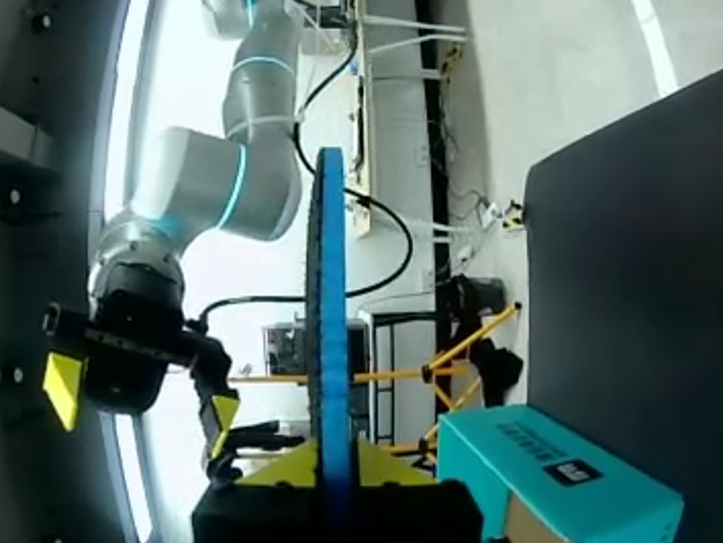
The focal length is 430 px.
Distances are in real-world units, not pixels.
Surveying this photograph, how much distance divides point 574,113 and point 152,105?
9.788 ft

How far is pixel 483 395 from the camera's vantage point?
8.107ft

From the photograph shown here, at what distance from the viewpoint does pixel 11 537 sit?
1922mm

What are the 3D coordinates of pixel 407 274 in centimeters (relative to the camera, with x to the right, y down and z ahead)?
(34.3, 2.1, 320.3)

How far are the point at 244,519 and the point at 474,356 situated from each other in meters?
2.636

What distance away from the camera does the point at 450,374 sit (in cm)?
261.0

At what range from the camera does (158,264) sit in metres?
0.349

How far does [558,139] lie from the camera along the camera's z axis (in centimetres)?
175.3

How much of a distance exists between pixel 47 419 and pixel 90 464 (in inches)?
19.71

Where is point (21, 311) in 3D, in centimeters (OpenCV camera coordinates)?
(-262.5, 28.4, 256.4)

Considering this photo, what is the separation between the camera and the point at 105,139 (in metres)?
2.588

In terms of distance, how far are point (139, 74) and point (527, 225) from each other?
3447 millimetres

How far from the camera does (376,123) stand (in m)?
3.189

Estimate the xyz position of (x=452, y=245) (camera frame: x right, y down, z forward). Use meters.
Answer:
(0.691, -0.196, 3.220)

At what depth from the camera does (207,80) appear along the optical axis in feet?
9.886

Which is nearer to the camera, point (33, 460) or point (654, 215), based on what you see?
point (654, 215)

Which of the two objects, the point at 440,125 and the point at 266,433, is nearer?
the point at 266,433

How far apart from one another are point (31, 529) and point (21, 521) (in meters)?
0.152

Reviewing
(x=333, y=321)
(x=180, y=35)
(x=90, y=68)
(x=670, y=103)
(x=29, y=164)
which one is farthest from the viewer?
(x=180, y=35)

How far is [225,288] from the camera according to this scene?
2.987m

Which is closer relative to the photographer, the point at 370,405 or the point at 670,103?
the point at 670,103

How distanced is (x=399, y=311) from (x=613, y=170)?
108.81 inches

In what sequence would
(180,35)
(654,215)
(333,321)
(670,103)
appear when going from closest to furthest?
(333,321) < (670,103) < (654,215) < (180,35)
